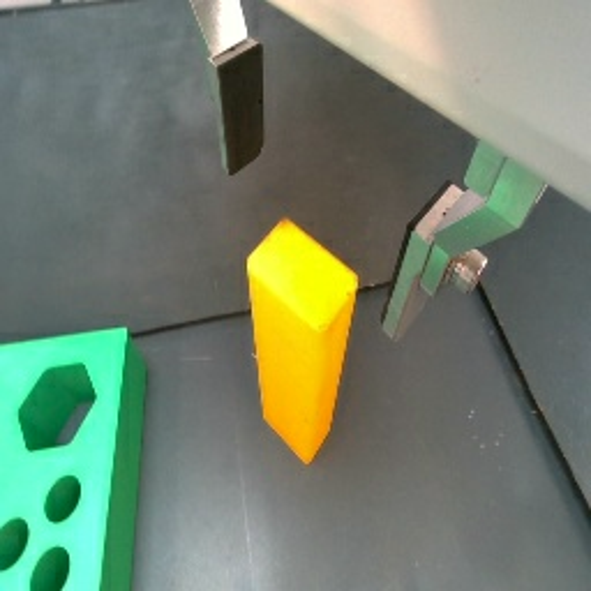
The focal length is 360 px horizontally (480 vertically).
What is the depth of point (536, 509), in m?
0.272
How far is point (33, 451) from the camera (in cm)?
25.0
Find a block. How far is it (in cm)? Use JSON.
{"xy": [303, 298], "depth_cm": 17.2}
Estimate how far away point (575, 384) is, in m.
0.283
